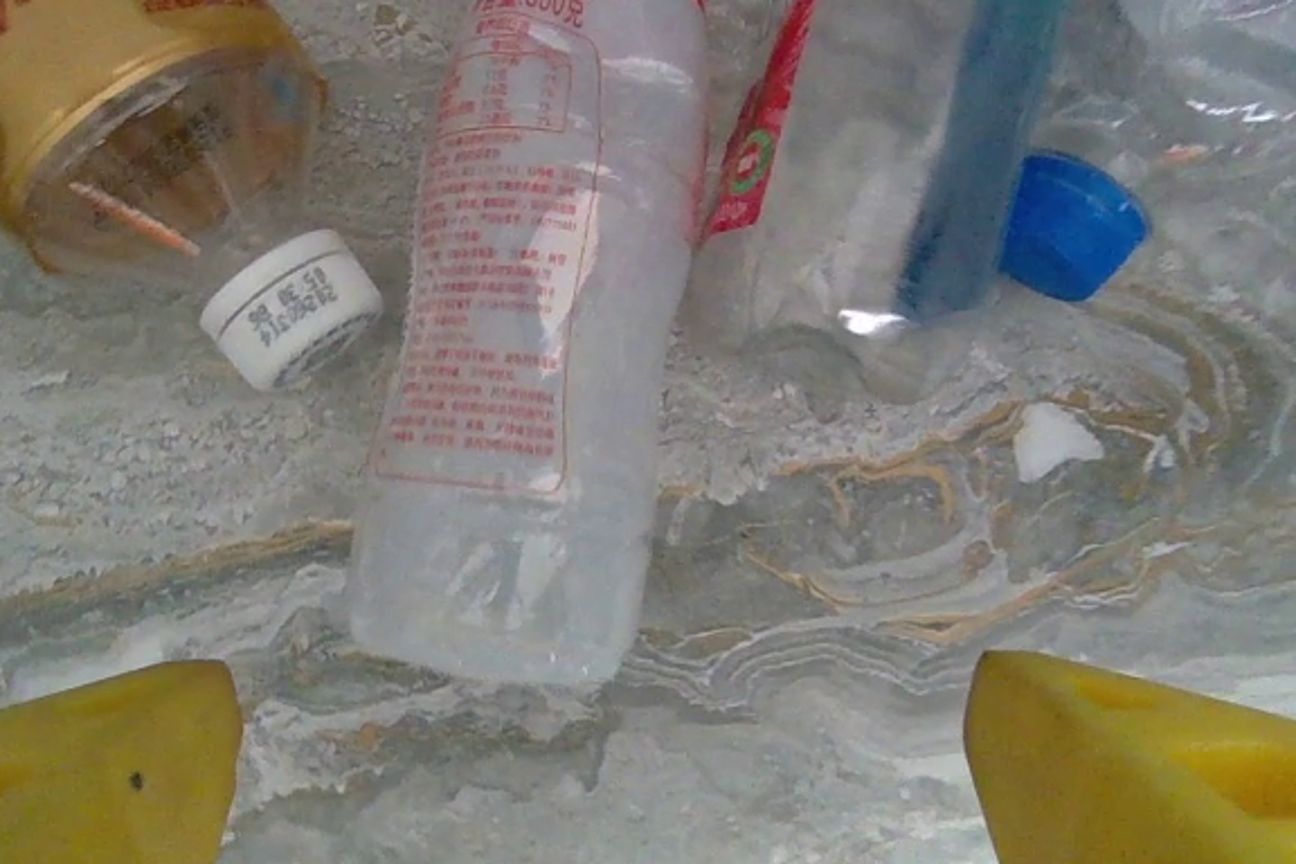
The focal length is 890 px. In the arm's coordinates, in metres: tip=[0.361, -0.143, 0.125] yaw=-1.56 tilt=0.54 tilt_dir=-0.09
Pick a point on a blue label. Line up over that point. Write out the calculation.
Blue label: pixel (952, 262)
Going straight down, the gripper lands at: (582, 623)
Error right in the picture ~ 0.070 m
Error up in the picture ~ 0.063 m
Picture right, in the arm's axes = (cos(yaw), sin(yaw)) = (cos(-1.56), sin(-1.56)) = (0.011, -1.000)
Picture up, in the arm's axes = (-sin(yaw), cos(yaw)) = (1.000, 0.011)
Move = error right * picture right + error up * picture up = 0.070 * (0.011, -1.000) + 0.063 * (1.000, 0.011) = (0.064, -0.069) m
New position = tip + move = (0.361, -0.143) + (0.064, -0.069) = (0.425, -0.212) m
Length of the move = sqrt(0.064**2 + (-0.069)**2) = 0.094 m
Lined up before moving (within 0.02 m)? 0.094 >= 0.02, so no
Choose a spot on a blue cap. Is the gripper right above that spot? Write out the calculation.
Blue cap: pixel (1078, 221)
Going straight down, the gripper lands at: (582, 623)
Error right in the picture ~ 0.102 m
Error up in the picture ~ 0.074 m
Picture right, in the arm's axes = (cos(yaw), sin(yaw)) = (cos(-1.56), sin(-1.56)) = (0.011, -1.000)
Picture up, in the arm's axes = (-sin(yaw), cos(yaw)) = (1.000, 0.011)
Move = error right * picture right + error up * picture up = 0.102 * (0.011, -1.000) + 0.074 * (1.000, 0.011) = (0.075, -0.101) m
New position = tip + move = (0.361, -0.143) + (0.075, -0.101) = (0.436, -0.244) m
Length of the move = sqrt(0.075**2 + (-0.101)**2) = 0.126 m
Lined up (within 0.02 m)? 0.126 >= 0.02, so no
